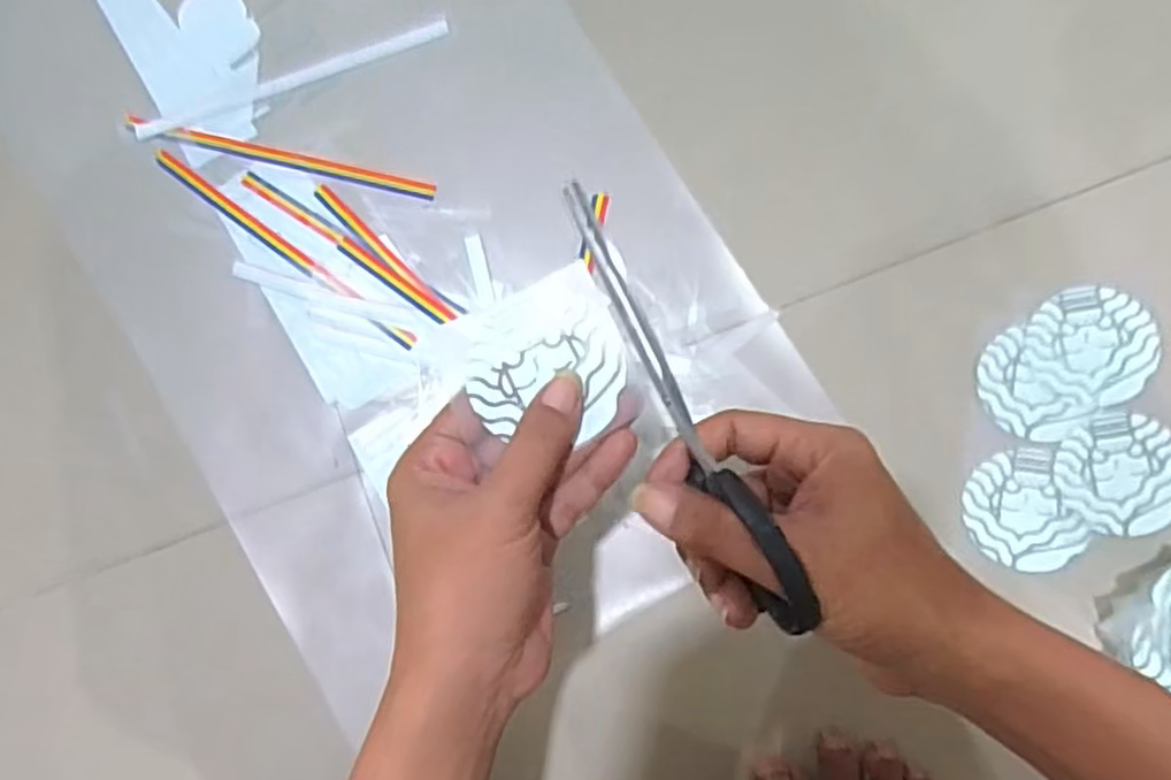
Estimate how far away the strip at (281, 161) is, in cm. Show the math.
Opposite edges: (125, 121), (436, 193)
True size ≈ 21.4 cm
Size in the image = √((436 − 125)² + (193 − 121)²) = 319 px
Focal length ≈ 810 px
Distance from the camera = focal length × true size / size in the image = 810 × 21.4 / 319 = 54.3 cm
